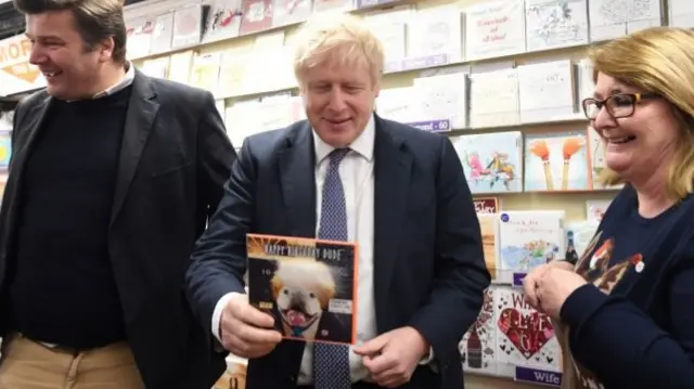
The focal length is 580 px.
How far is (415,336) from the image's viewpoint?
1157 mm

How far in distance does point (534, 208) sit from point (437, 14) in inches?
34.5

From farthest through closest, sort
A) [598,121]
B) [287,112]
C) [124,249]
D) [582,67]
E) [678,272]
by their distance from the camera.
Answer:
[287,112] > [582,67] > [124,249] > [598,121] > [678,272]

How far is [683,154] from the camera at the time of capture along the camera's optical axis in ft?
3.63

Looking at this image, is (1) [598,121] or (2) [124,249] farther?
(2) [124,249]

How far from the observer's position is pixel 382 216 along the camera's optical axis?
1245 millimetres

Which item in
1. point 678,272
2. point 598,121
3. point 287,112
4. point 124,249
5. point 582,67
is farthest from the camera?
point 287,112

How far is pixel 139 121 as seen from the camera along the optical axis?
1.64 metres

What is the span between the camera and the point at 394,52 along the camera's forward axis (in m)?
2.46

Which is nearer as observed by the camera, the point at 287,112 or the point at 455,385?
the point at 455,385

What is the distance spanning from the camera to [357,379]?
1.22m

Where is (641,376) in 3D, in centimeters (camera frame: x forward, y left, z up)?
(94, -48, -30)

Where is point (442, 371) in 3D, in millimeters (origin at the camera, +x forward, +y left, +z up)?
(1227, -203, -374)

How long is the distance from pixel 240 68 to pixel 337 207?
1.87m

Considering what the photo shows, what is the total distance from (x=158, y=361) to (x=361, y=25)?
1.02 metres

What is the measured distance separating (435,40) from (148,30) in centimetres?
181

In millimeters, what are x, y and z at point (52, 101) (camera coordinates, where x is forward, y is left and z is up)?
(1687, 857, 272)

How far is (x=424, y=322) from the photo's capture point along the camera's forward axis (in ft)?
3.87

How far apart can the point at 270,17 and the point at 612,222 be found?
2057 millimetres

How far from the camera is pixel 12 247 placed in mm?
1633

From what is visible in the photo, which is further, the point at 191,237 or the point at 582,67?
the point at 582,67

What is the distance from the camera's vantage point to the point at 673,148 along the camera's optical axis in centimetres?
112

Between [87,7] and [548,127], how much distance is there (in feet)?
5.22
